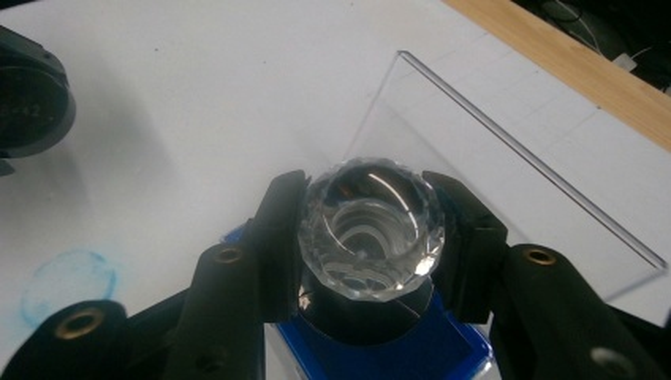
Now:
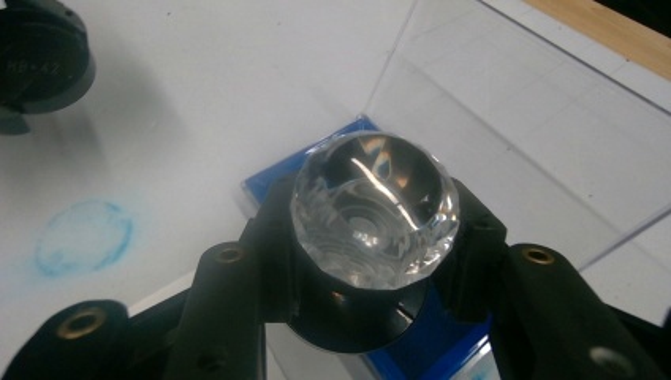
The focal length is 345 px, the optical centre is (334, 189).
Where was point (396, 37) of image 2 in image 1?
[378, 78]
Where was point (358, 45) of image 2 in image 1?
[341, 87]
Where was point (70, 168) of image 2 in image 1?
[56, 216]
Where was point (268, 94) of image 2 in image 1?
[251, 139]
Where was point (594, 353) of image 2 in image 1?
on the gripper
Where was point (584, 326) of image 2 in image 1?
on the gripper
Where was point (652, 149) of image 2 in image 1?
[615, 202]
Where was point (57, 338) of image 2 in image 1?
on the gripper
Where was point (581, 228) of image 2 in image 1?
hidden
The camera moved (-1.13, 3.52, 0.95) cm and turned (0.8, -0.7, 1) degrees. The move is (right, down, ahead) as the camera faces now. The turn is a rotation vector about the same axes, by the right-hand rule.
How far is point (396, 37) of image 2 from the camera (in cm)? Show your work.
Same point in image 1: (378, 78)
Lens distortion: small
With the camera's turn undone = (378, 78) rotated by (-0.8, 0.7, -1) degrees = (380, 82)
Disparity in y = 82 - 37 = 45 px
Pixels from centre = 82 - 189 = -107 px
Depth = (focal length × move down - pixels from centre × move ahead) / disparity = (345 × 3.52 - (-107) × 0.95) / 45 = (1214.4 - (-101.65)) / 45 = 1316.05 / 45 = 29.2 cm
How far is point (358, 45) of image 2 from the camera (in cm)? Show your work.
Same point in image 1: (341, 87)
Lens distortion: small
With the camera's turn undone = (341, 87) rotated by (-0.8, 0.7, -1) degrees = (343, 92)
Disparity in y = 92 - 45 = 47 px
Pixels from centre = 92 - 189 = -97 px
Depth = (focal length × move down - pixels from centre × move ahead) / disparity = (345 × 3.52 - (-97) × 0.95) / 47 = (1214.4 - (-92.15)) / 47 = 1306.55 / 47 = 27.8 cm
